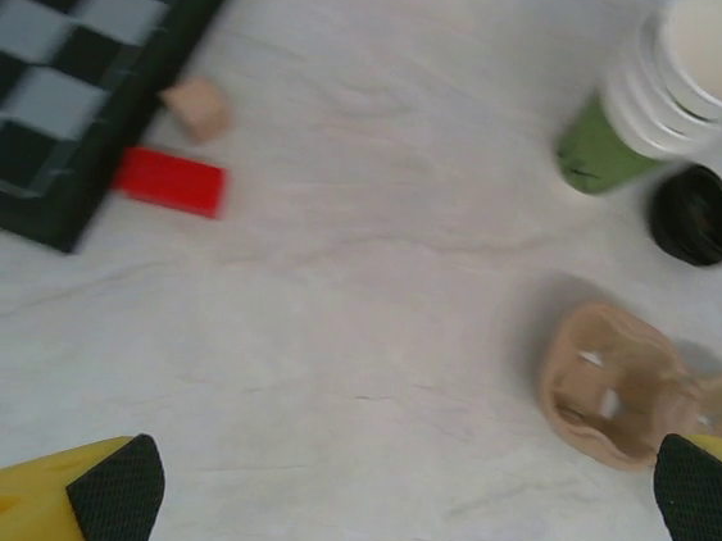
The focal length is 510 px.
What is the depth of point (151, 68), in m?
0.332
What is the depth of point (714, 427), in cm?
39.9
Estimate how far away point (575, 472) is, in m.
0.365
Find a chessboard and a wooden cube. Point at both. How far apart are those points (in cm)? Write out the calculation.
Chessboard: at (98, 36), depth: about 32.7 cm
Wooden cube: at (195, 100), depth: about 34.1 cm
Difference across the image: about 7.0 cm
Depth difference = 34.1 - 32.7 = 1.4 cm
Distance = sqrt(difference across the image^2 + depth difference^2) = sqrt(7.0^2 + 1.4^2) = 7.1 cm
